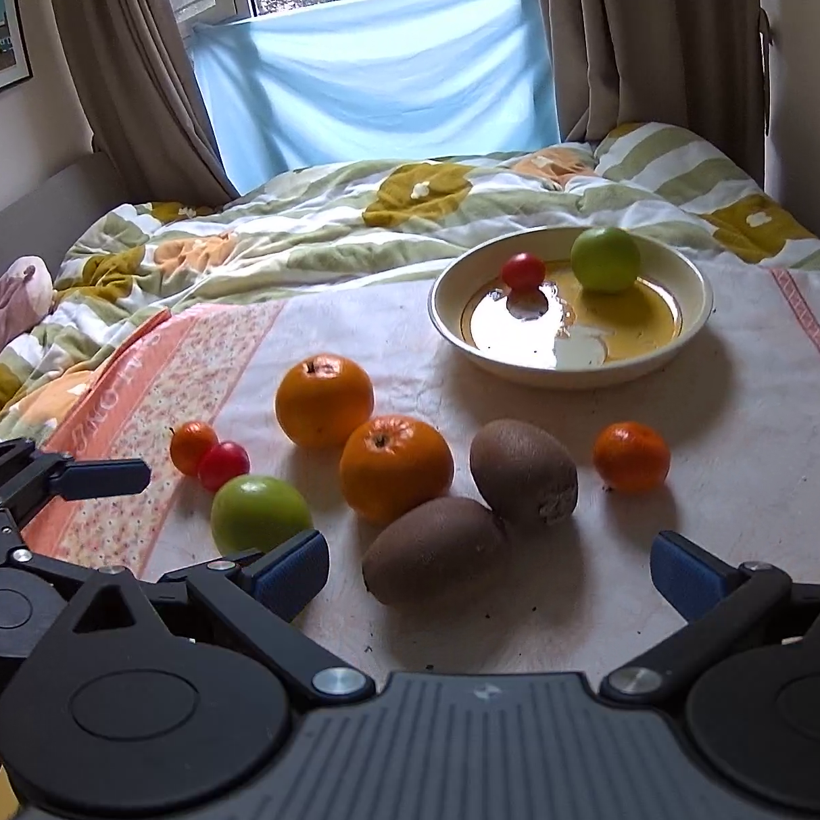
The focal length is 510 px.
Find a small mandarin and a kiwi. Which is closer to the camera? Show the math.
Small mandarin: pixel (632, 455), depth ≈ 23.2 cm
Kiwi: pixel (435, 558), depth ≈ 20.1 cm
Depths: 20.1 < 23.2
Closer to the camera: kiwi
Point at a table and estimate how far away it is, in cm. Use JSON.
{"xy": [783, 433], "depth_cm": 26.0}
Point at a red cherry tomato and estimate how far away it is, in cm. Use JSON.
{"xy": [524, 271], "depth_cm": 37.4}
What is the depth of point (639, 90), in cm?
101.9
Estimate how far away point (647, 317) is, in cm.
34.4
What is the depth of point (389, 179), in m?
1.064
